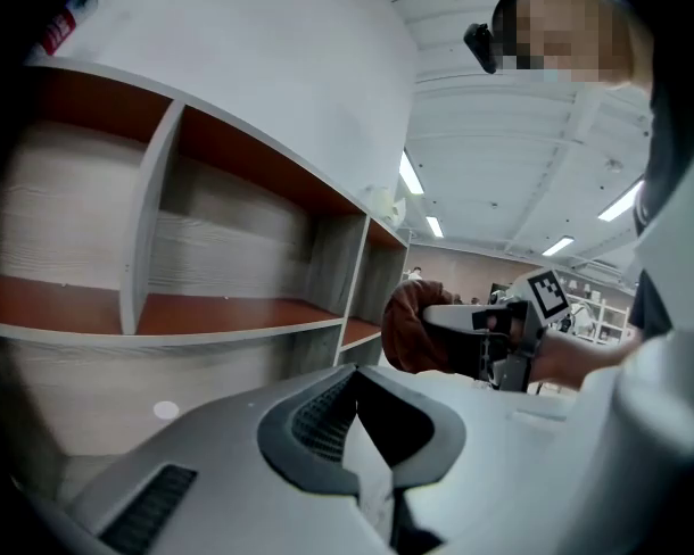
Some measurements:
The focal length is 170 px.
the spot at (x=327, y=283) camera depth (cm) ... 36.3
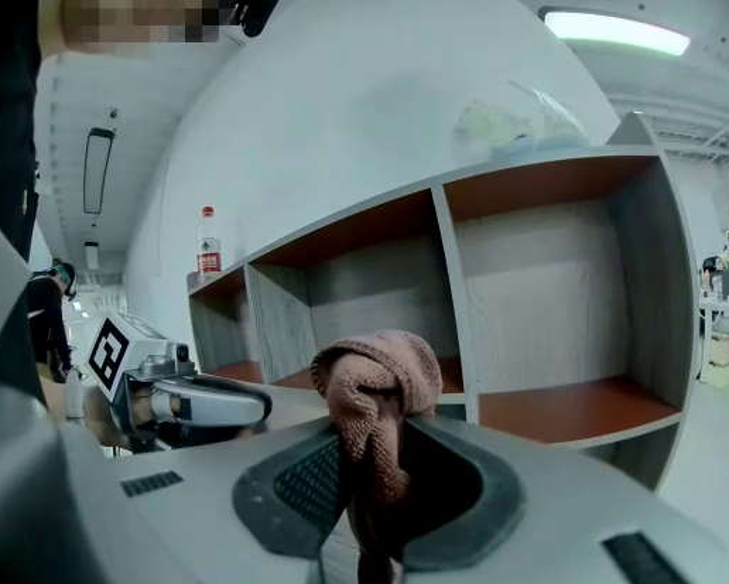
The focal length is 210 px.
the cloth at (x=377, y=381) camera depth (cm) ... 8.7
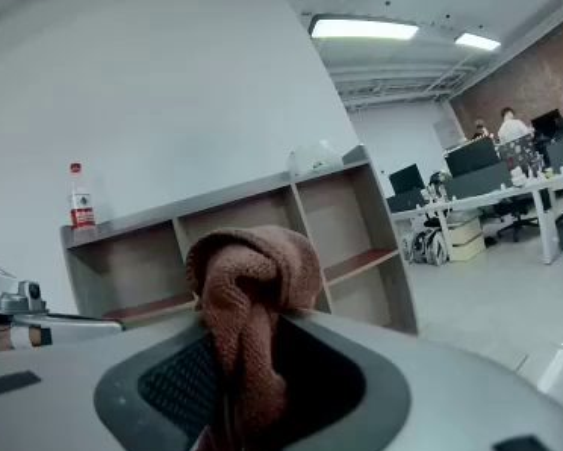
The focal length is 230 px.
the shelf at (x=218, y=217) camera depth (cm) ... 66.9
